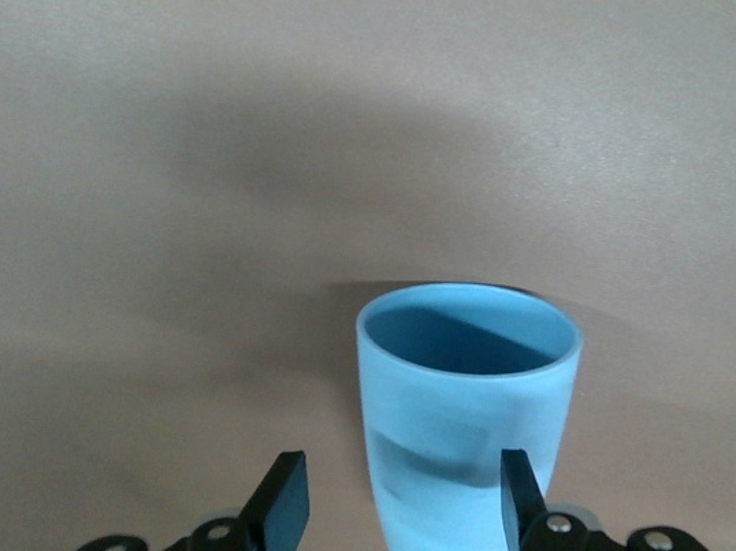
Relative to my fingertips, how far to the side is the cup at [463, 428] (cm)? 1.7 cm to the right
